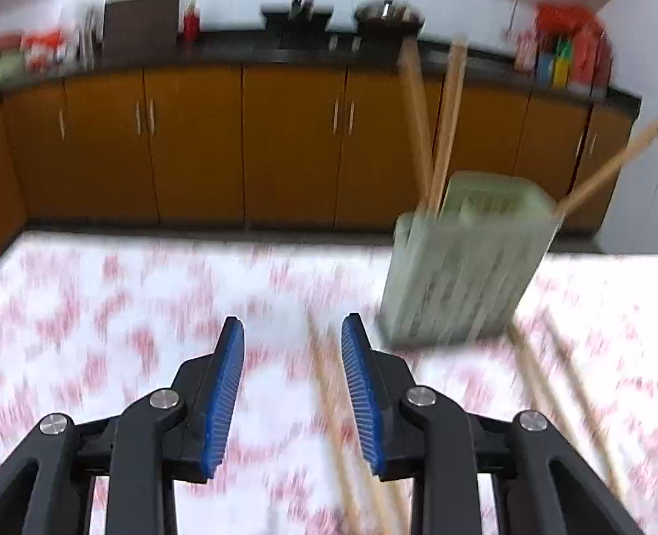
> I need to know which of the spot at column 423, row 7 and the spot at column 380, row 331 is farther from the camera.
the spot at column 423, row 7
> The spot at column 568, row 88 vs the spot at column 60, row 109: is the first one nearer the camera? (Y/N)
N
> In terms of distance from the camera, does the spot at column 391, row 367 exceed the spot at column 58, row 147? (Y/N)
N
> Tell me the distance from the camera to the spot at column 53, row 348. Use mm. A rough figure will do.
about 274mm
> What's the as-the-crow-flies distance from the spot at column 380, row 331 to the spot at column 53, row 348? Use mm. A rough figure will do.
about 305mm
